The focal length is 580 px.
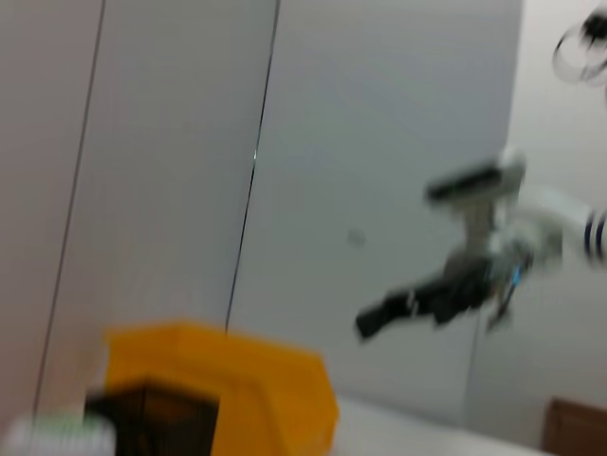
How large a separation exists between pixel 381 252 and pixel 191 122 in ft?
1.156

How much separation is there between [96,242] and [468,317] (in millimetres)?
542

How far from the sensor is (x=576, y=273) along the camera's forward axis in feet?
7.767

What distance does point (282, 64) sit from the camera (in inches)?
38.89

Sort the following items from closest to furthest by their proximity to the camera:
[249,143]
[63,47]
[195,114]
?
1. [63,47]
2. [195,114]
3. [249,143]

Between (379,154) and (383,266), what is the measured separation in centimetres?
17.9

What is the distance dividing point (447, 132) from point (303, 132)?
9.10 inches

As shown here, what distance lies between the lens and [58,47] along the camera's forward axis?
0.572m

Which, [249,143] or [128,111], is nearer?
[128,111]

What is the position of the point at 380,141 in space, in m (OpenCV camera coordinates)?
(0.134, -0.143, 0.923)

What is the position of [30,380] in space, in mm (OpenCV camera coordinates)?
(-269, 151, 589)

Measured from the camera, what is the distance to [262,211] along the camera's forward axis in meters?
0.977

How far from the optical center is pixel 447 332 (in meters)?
0.875

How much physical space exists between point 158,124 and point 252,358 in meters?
0.315

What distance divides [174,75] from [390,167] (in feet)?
1.181

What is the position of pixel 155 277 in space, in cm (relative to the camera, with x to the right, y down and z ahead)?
(-18.7, 6.2, 76.2)

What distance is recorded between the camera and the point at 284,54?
3.242 feet

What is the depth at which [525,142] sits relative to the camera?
7.608 feet

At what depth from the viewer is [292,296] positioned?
951 millimetres

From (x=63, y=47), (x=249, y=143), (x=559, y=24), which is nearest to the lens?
(x=63, y=47)

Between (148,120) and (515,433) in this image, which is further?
(515,433)

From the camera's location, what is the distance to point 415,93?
912mm

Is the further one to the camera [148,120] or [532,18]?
[532,18]
